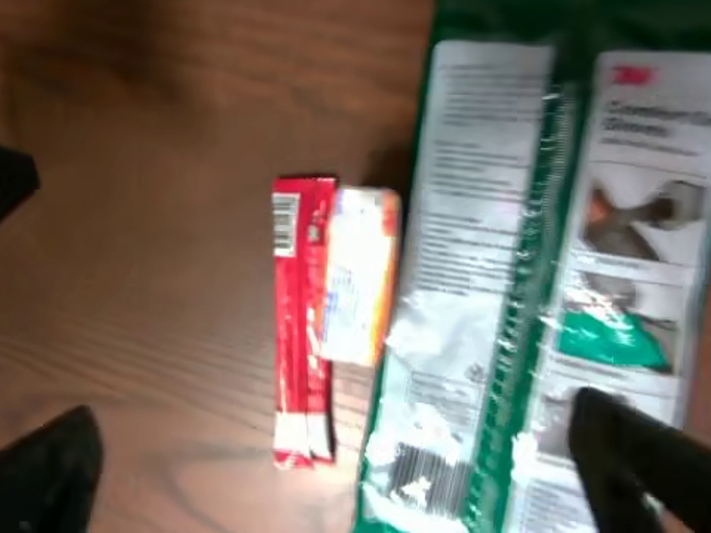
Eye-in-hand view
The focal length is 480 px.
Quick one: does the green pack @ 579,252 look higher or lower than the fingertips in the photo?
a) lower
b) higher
b) higher
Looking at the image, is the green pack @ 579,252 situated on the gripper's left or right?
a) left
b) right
b) right
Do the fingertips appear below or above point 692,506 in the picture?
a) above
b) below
a) above
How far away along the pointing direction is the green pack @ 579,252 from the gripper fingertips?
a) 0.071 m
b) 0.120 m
b) 0.120 m
